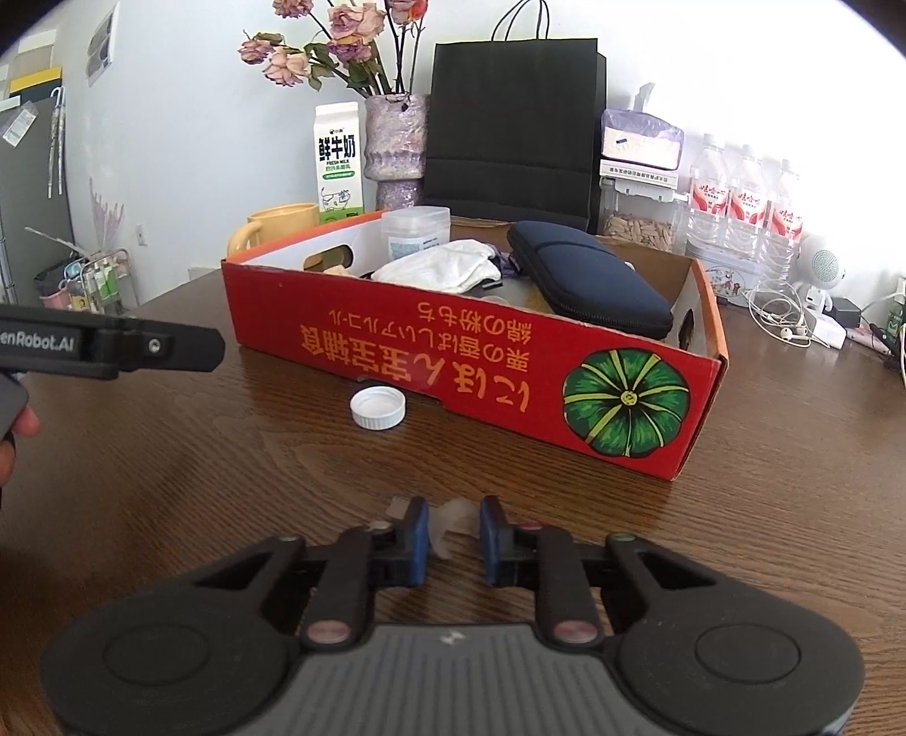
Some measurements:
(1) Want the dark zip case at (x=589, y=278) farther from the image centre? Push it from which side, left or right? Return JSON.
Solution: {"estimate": "left"}
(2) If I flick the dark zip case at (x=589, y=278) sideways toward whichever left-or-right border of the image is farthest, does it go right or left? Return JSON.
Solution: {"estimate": "left"}
